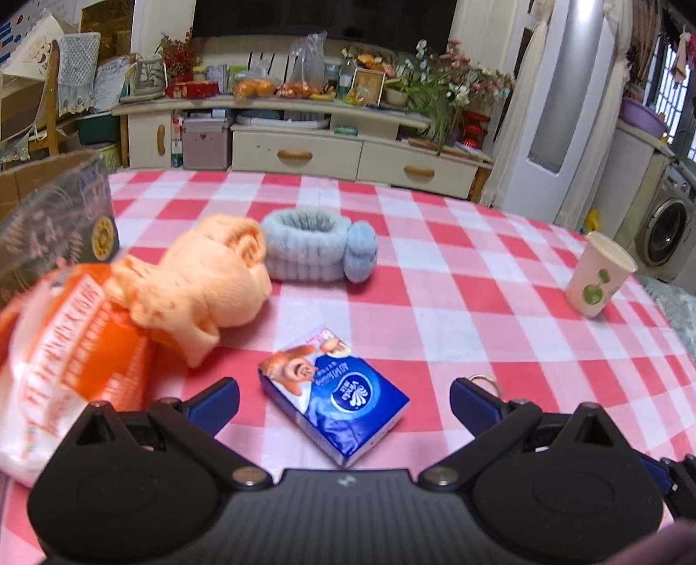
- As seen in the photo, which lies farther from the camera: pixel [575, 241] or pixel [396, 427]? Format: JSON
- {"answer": "pixel [575, 241]"}
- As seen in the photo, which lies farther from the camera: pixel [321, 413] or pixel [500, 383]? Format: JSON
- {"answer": "pixel [500, 383]"}
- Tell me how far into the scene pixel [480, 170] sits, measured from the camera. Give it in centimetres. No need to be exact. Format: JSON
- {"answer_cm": 130}
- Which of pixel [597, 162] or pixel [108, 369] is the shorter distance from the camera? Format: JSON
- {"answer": "pixel [108, 369]"}
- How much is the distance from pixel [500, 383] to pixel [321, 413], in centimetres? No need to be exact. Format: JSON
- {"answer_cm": 14}
